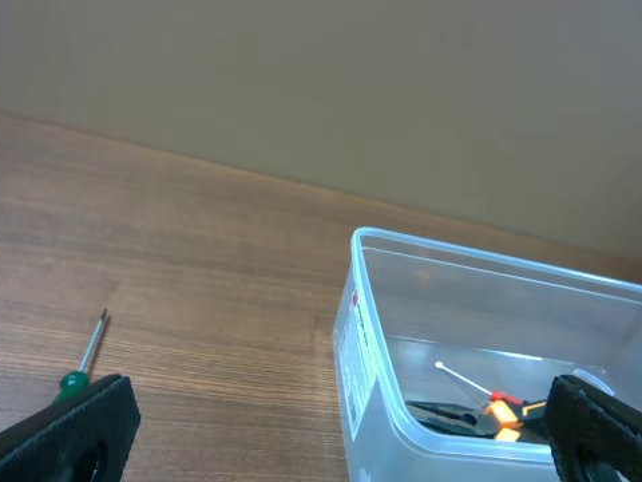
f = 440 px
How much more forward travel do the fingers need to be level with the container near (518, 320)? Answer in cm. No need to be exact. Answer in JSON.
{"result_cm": 25}
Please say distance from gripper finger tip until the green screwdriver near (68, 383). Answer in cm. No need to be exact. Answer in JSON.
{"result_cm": 23}
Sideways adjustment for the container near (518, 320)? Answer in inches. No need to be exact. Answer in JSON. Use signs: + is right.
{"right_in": 6}
